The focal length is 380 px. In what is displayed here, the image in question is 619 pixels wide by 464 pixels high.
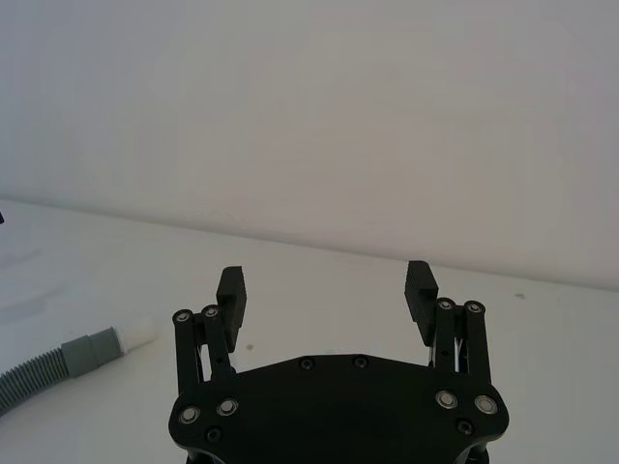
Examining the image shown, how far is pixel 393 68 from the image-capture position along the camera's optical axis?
329 mm

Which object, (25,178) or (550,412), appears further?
(25,178)

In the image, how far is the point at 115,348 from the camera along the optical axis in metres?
0.280

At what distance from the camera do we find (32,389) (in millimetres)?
252

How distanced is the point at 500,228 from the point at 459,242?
41 mm

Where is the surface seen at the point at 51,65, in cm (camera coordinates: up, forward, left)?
(17.6, 39.7, 27.4)

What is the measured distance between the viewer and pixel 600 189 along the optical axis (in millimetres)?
345

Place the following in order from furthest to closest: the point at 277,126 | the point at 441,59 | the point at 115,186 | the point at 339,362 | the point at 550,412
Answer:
the point at 115,186 > the point at 277,126 > the point at 441,59 > the point at 550,412 > the point at 339,362

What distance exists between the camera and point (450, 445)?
90 mm

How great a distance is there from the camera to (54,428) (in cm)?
24.0

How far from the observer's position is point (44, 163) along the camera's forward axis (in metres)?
0.465

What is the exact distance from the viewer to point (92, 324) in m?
0.312

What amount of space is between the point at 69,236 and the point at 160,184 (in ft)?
0.366

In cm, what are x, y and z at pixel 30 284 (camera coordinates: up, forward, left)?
(-4.9, 34.7, 25.9)

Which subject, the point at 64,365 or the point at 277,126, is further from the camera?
the point at 277,126

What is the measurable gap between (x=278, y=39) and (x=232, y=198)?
0.577 ft

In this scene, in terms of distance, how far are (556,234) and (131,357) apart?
15.82 inches

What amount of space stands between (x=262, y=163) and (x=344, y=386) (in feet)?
1.067

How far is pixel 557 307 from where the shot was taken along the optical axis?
0.353 metres

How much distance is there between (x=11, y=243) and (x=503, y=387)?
0.484 meters

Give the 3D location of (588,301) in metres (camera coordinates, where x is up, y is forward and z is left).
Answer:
(-0.067, 0.363, -0.268)

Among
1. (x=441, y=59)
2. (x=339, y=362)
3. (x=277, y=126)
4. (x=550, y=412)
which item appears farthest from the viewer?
(x=277, y=126)

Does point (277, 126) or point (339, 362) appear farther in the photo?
point (277, 126)
